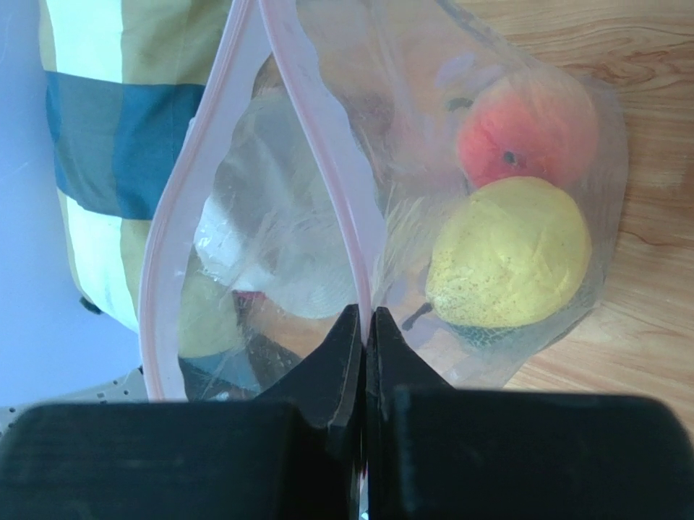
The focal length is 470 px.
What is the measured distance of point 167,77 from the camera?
53.5 cm

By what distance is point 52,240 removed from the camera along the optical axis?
79.1 cm

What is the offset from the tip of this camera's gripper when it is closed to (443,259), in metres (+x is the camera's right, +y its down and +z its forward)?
(0.030, -0.017, 0.020)

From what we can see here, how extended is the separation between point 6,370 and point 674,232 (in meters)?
0.96

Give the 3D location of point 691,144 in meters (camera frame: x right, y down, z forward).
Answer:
(0.232, -0.078, 0.302)

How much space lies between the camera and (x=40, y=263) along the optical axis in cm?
78.9

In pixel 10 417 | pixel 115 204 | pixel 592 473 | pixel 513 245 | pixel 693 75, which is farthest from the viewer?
pixel 115 204

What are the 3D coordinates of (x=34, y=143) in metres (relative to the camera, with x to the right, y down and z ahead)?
(-0.484, -0.181, 0.734)

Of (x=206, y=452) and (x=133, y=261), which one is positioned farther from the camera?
(x=133, y=261)

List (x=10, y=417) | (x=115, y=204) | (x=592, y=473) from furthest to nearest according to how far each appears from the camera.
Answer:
(x=115, y=204) → (x=10, y=417) → (x=592, y=473)

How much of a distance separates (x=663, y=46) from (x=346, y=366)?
1.126ft

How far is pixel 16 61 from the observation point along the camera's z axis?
2.266 feet

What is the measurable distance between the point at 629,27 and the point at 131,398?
0.62 m

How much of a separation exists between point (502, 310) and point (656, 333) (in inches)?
9.61

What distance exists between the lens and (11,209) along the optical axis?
0.74 meters

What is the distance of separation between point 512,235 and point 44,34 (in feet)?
2.27

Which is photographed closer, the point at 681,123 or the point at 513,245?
the point at 513,245

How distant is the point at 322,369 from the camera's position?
0.09 m

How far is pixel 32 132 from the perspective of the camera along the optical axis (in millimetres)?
727

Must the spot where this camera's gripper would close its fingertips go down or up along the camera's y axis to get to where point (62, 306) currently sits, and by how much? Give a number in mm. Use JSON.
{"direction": "down", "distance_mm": 65}

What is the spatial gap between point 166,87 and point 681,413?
58.6cm

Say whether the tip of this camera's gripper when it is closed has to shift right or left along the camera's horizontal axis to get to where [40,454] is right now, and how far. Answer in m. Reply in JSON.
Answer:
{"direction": "left", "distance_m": 0.027}

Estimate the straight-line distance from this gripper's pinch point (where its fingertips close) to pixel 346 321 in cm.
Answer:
2.6

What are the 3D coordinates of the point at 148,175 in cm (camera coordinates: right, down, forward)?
(-23.4, -10.0, 55.7)

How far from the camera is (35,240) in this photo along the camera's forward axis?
30.55 inches

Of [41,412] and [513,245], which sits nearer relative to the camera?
[41,412]

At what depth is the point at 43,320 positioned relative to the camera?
2.687ft
